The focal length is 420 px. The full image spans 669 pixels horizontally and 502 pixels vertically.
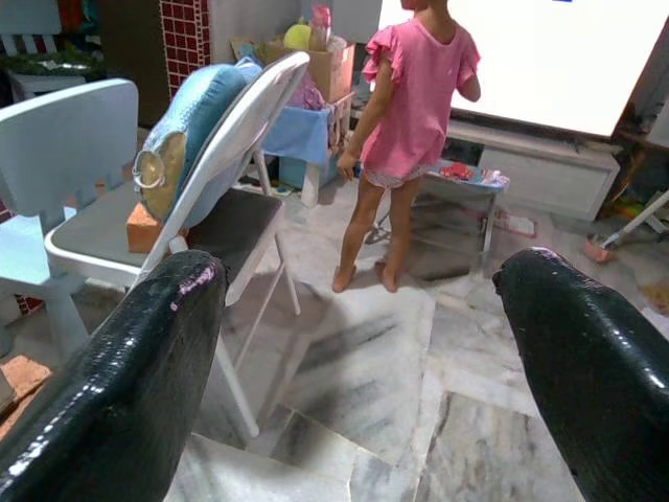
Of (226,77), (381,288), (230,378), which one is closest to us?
(226,77)

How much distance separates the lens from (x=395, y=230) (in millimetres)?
1330

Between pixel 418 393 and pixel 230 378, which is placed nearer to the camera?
pixel 230 378

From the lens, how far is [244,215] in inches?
36.45

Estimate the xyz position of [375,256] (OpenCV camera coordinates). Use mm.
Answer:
(152, 37, 1564)

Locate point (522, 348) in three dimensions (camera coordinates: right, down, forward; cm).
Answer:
(4.5, 2.4, 10.2)

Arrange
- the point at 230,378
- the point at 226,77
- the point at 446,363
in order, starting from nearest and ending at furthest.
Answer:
the point at 226,77 → the point at 230,378 → the point at 446,363

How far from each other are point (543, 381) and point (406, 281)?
4.548 ft

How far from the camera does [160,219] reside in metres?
0.643

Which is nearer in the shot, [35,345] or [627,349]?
[627,349]

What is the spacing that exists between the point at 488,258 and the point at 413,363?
658 millimetres

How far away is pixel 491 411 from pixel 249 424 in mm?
586

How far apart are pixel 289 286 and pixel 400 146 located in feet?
1.606

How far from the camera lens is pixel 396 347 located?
47.10 inches

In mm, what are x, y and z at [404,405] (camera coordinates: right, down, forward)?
(170, 385, 1038)

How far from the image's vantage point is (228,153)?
59.6cm

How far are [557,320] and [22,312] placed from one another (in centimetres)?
143.0

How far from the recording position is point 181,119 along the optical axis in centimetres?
58.9

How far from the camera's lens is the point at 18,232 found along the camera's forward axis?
0.992 metres

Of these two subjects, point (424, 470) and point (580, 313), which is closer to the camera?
point (580, 313)

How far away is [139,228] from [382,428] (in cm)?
67.8

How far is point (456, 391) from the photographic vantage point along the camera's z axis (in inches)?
42.77

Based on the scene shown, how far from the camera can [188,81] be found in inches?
24.16
